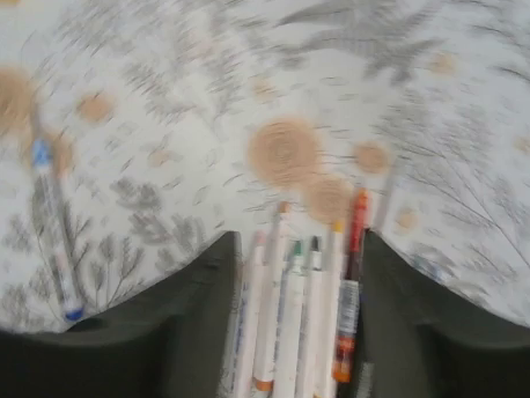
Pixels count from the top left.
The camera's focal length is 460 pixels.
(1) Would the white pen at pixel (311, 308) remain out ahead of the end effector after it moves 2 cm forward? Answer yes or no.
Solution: Yes.
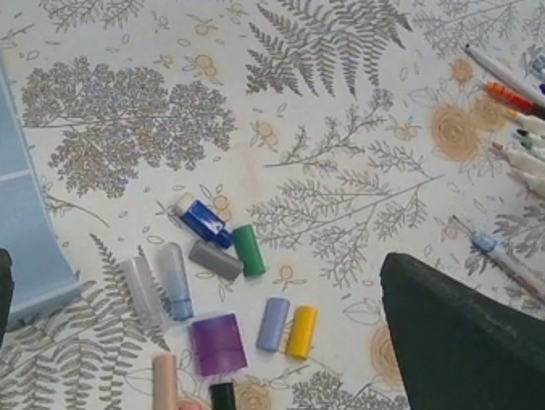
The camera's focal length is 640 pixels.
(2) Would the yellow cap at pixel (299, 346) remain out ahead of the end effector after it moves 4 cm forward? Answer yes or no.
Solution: Yes.
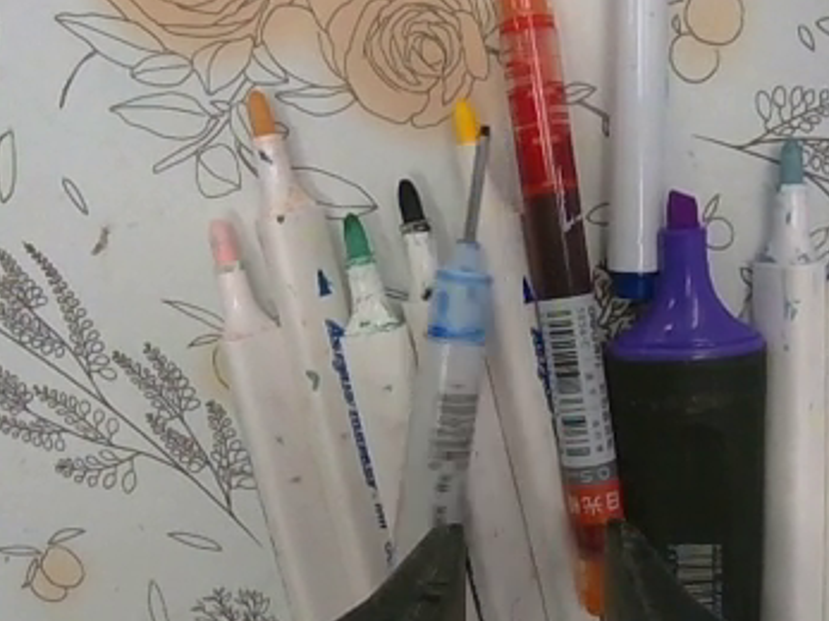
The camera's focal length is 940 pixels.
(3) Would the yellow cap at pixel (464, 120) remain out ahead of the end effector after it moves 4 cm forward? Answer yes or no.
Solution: Yes.
